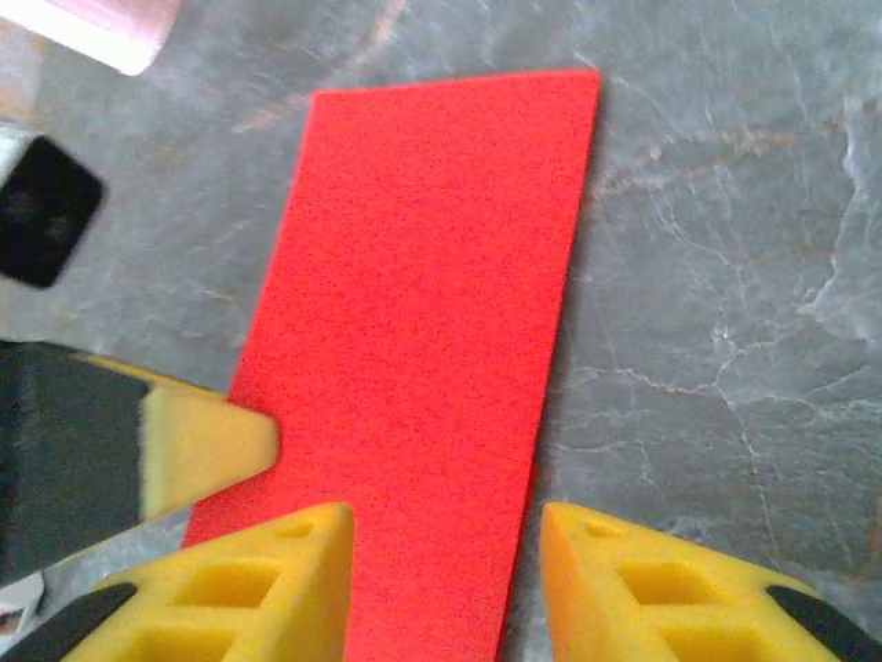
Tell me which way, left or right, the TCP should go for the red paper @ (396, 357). left
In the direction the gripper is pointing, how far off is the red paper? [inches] about 2.7in
